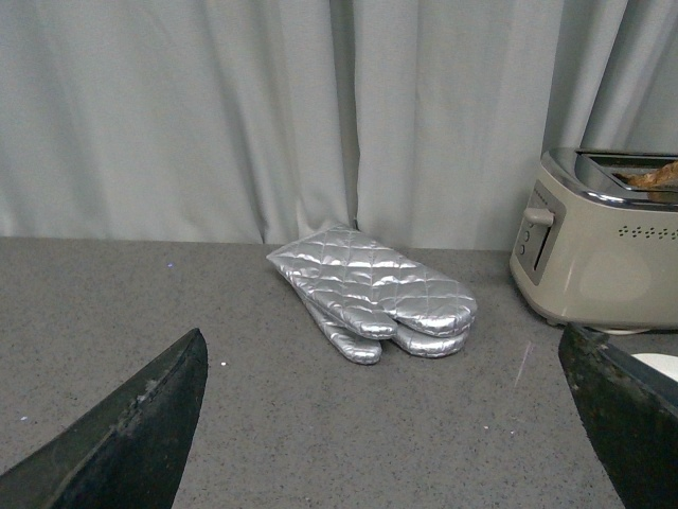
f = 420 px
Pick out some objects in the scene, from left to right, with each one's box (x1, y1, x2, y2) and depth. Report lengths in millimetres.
- white curtain: [0, 0, 678, 249], 587 mm
- silver oven mitt: [267, 226, 477, 356], 545 mm
- beige toaster: [510, 148, 678, 330], 458 mm

